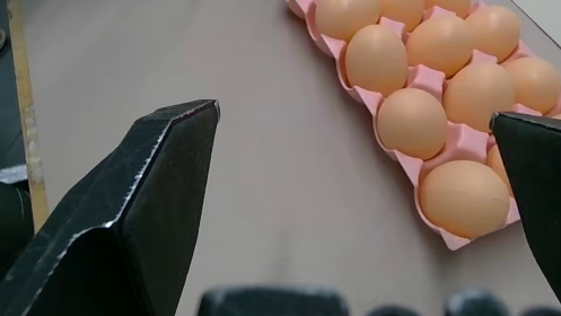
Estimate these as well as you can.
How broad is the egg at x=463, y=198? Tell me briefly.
The true width of the egg at x=463, y=198 is 4.3 cm.
